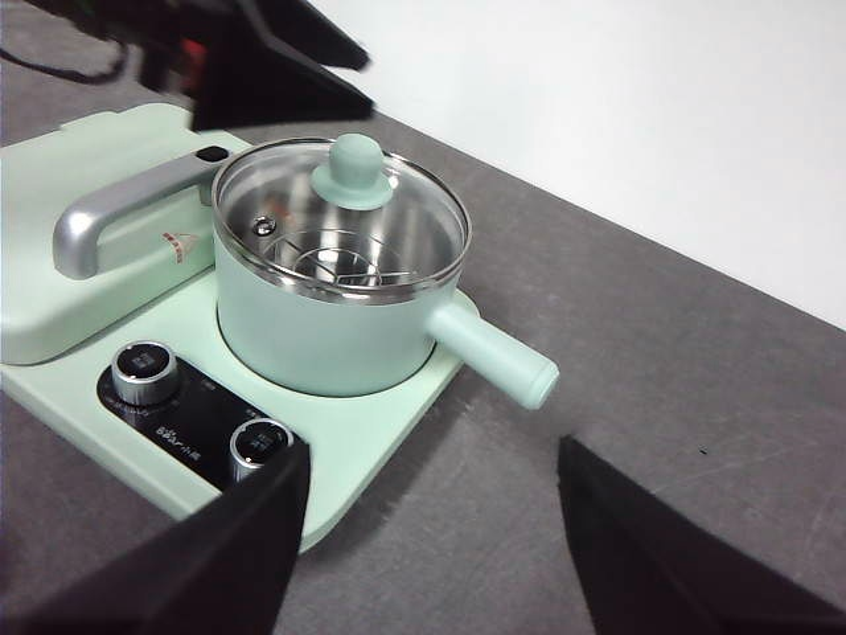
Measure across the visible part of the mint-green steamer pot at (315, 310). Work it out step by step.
Actual size ~ 16.0 cm
Edge pixels: (378, 389), (392, 155)
Size in the image = sqrt((392 - 378)**2 + (389 - 155)**2) = 234 px
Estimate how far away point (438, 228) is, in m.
0.397
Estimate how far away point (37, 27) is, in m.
0.762
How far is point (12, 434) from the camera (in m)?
0.364
